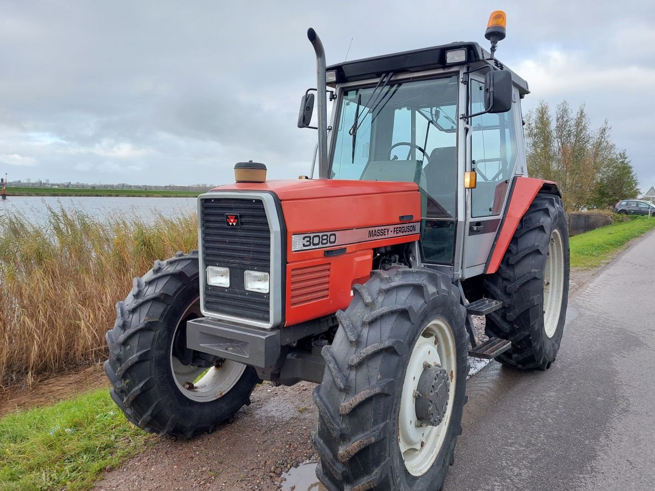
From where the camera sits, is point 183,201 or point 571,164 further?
point 571,164

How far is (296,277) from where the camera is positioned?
2453 mm

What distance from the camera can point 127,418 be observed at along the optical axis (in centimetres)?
287

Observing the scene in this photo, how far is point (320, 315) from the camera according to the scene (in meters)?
2.62

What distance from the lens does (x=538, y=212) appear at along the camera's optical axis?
13.7 ft

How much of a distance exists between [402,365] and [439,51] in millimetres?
2239

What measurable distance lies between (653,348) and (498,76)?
3.72 m

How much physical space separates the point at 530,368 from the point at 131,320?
336cm

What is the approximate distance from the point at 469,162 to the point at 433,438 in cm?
187

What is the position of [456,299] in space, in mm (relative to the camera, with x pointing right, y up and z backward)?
(737, -308, -2694)

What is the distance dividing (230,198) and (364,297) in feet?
2.90

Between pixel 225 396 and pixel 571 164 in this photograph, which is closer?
pixel 225 396

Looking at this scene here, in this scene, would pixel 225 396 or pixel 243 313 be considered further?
pixel 225 396

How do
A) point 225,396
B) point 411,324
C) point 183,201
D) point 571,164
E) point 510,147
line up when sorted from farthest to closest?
point 571,164 → point 183,201 → point 510,147 → point 225,396 → point 411,324

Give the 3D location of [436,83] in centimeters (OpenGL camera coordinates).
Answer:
(79, 118, -345)

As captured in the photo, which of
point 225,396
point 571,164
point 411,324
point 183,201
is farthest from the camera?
point 571,164

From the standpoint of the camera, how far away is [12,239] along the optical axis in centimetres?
554

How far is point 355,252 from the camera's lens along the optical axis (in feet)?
9.09

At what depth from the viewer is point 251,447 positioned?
300 cm

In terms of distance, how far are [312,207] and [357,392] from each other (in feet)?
3.20

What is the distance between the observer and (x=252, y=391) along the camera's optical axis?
377 centimetres

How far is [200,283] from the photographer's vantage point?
2.71 meters

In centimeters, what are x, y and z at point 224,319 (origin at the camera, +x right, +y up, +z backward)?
(-56, -40, -257)
